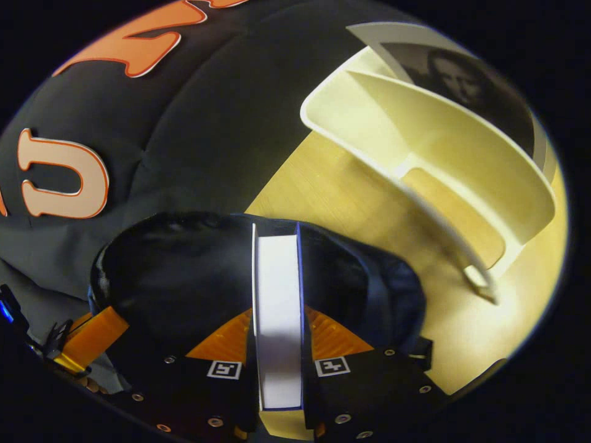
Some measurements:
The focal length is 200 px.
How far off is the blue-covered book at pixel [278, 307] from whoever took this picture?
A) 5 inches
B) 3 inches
A
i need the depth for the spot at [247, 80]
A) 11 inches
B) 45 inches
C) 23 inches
A
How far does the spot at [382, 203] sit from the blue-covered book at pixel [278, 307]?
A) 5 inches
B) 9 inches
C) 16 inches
B
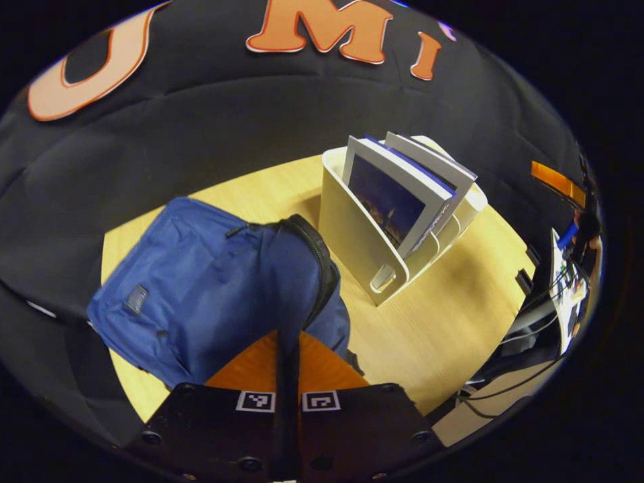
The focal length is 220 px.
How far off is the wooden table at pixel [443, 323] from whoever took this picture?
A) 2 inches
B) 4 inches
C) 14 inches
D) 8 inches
C
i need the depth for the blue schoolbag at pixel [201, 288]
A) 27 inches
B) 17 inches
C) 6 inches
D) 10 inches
D
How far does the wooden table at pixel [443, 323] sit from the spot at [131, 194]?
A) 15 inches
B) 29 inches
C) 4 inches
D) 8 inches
B
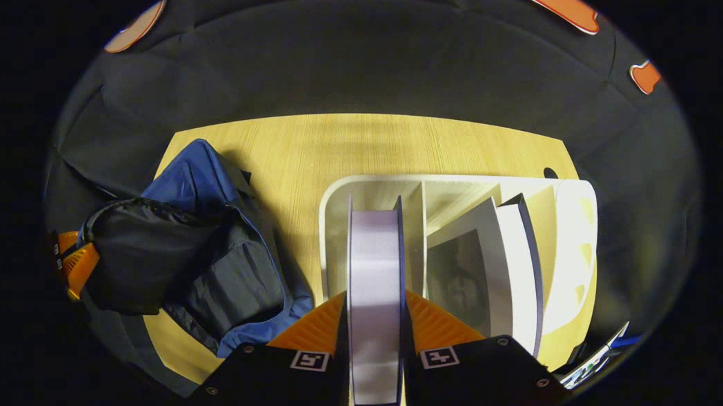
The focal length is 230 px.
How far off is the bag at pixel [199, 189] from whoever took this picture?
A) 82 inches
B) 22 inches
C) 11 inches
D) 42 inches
C
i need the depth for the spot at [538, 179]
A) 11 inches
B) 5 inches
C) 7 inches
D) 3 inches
C
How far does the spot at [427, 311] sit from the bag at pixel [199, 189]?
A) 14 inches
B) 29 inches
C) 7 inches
A
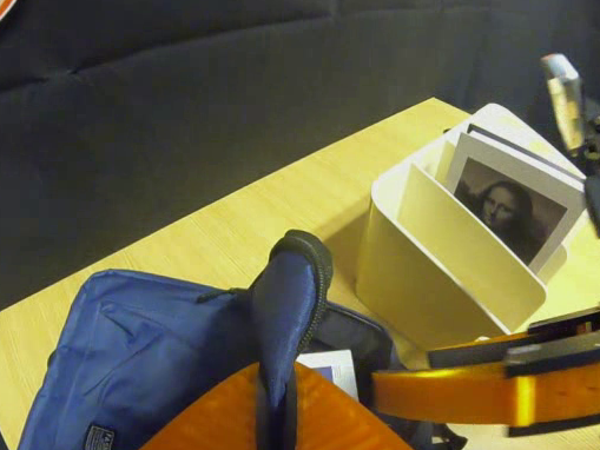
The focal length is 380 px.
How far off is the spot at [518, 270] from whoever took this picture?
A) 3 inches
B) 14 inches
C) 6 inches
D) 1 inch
B
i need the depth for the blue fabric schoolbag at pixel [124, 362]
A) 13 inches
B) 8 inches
A
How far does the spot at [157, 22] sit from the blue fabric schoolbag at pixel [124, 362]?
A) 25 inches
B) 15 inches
B
